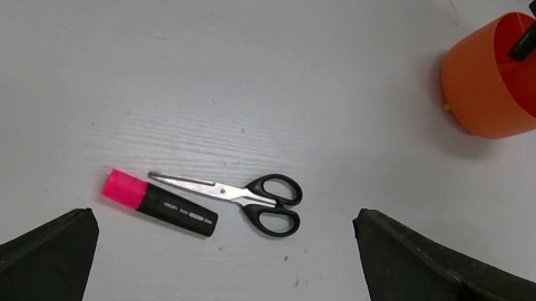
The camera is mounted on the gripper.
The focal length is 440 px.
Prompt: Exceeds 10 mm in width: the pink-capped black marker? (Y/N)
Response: Y.

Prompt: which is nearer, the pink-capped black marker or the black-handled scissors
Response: The pink-capped black marker.

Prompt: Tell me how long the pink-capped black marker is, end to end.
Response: ~102 mm.

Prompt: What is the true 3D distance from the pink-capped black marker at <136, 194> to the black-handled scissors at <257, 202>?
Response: ~122 mm.

